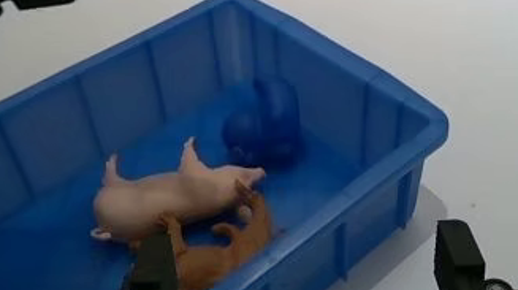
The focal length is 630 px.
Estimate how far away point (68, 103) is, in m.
0.352
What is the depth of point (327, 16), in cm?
50.9
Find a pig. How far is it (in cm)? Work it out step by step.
Pixel: (197, 192)
Endpoints: (94, 206), (261, 168)
Span in pixels = √((261 - 94)² + (206 - 168)²) = 171 px
Actual span ≈ 9.2 cm
Distance = focal length × actual span / span in pixels = 630 × 9.2 / 171 = 33.9 cm
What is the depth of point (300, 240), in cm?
26.0
